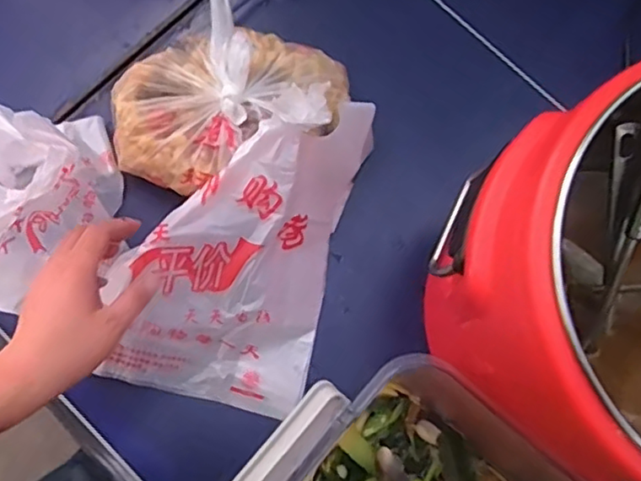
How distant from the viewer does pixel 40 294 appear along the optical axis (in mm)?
426

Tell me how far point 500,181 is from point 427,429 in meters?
0.267

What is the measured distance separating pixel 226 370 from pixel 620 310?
377mm

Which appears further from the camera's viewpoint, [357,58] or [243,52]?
[357,58]

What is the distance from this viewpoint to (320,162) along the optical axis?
0.589m

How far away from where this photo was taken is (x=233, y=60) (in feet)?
1.873

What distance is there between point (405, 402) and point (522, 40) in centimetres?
43.8

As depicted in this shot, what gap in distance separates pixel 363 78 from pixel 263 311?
297 mm

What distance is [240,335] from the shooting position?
59.3 cm

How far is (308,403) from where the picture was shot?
0.423m

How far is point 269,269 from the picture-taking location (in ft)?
1.909

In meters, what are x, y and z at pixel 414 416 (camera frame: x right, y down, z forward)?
(0.089, 0.167, 0.585)

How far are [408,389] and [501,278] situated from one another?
220 millimetres

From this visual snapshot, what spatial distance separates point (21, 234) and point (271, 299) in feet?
0.761

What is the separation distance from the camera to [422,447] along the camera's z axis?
0.584m

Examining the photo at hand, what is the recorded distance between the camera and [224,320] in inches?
23.00

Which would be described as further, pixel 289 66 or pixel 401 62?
pixel 401 62

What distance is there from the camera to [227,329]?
0.589m

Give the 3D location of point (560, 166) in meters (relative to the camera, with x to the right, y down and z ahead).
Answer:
(0.142, -0.044, 0.366)

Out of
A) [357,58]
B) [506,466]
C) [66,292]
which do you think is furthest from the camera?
[357,58]

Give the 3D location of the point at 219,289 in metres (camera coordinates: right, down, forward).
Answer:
(-0.095, 0.046, 0.577)

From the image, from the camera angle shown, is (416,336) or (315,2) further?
(315,2)

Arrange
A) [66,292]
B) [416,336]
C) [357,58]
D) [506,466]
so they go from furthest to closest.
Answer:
1. [357,58]
2. [416,336]
3. [506,466]
4. [66,292]
